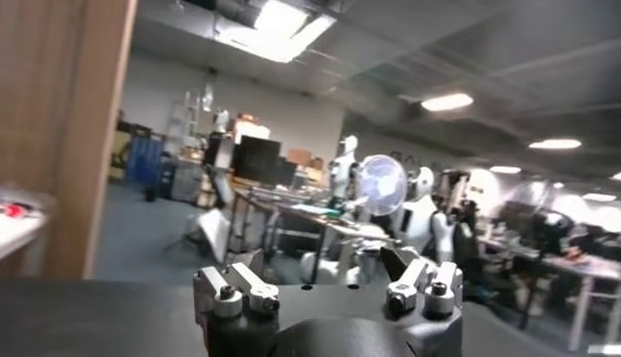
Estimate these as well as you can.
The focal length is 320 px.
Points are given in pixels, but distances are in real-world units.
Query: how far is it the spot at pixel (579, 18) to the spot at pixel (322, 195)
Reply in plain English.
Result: Between the spot at pixel (579, 18) and the spot at pixel (322, 195), the distance is 277.0 centimetres.
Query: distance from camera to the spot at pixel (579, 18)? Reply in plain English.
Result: Measured from the camera, the spot at pixel (579, 18) is 271.6 centimetres away.
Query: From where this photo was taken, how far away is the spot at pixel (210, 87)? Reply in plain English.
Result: The spot at pixel (210, 87) is at a depth of 710.9 centimetres.
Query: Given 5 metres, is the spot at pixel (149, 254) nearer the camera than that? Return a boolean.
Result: true
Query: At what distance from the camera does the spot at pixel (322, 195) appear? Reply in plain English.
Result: Relative to the camera, the spot at pixel (322, 195) sits at a depth of 343.0 centimetres.
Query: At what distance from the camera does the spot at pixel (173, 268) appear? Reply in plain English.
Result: The camera sees the spot at pixel (173, 268) at a depth of 280.4 centimetres.
